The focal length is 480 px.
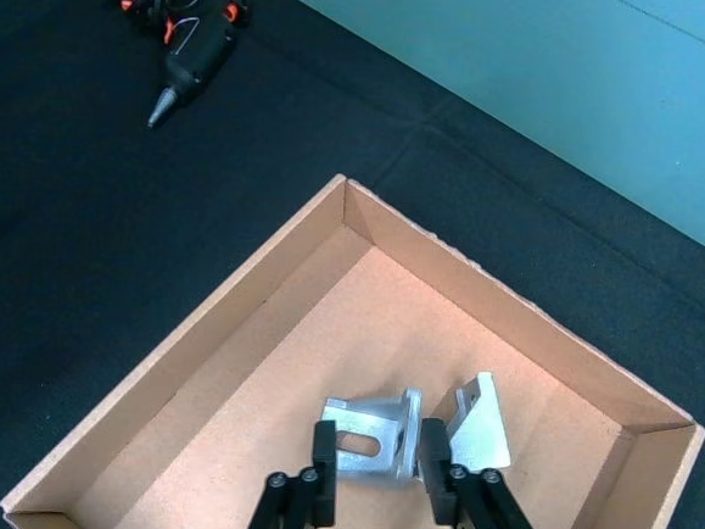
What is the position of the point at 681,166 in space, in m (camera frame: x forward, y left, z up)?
(0.545, -0.371, 0.111)

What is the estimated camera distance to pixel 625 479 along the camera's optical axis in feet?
0.716

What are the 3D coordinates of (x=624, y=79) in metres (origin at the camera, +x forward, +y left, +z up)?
(0.517, -0.291, 0.198)

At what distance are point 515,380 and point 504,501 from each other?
12.5 cm

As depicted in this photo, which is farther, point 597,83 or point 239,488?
point 597,83

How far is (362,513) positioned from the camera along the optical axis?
8.29 inches

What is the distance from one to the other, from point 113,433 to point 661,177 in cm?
62.2

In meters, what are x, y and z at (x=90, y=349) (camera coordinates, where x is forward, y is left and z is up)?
(0.236, 0.131, -0.042)

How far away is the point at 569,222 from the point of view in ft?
0.948

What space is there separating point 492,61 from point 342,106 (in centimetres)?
37.8

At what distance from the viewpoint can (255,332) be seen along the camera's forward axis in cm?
24.4

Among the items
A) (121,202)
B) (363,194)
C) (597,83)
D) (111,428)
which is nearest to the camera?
(111,428)

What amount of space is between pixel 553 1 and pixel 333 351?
0.472 m

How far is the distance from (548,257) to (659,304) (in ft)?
0.215

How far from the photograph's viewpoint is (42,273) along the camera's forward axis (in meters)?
0.251

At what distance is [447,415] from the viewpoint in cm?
23.3

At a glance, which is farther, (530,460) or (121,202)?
(121,202)

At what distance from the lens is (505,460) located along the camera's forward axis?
0.194 meters

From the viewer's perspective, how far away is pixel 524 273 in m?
0.273

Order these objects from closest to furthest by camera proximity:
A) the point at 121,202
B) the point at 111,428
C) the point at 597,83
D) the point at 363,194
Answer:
the point at 111,428
the point at 363,194
the point at 121,202
the point at 597,83

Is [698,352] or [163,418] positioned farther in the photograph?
[698,352]

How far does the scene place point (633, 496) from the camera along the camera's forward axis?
0.205 metres

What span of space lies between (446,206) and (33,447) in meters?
0.246
